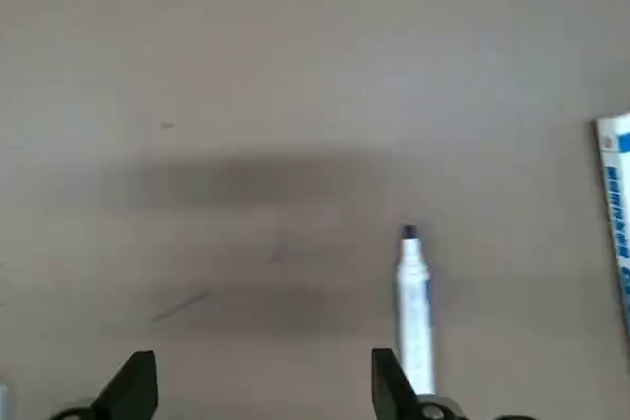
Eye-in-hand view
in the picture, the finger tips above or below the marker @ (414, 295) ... Below
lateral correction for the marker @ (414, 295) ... Right
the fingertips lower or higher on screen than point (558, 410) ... Higher
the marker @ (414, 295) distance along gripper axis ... 79 mm
